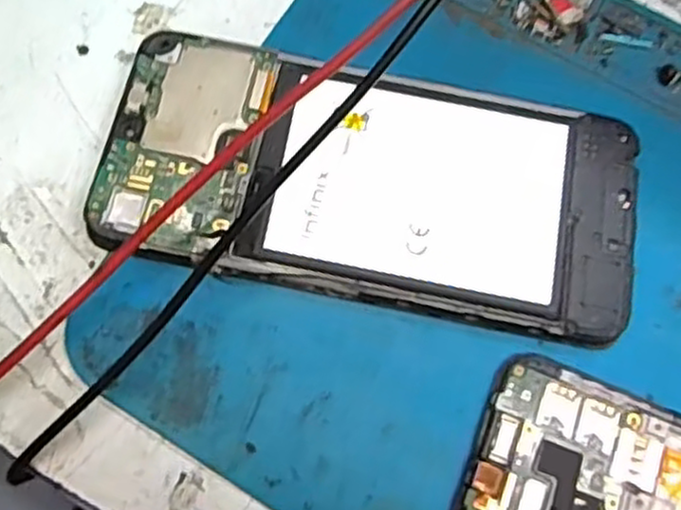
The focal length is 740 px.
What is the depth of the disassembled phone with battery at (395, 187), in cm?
22.6
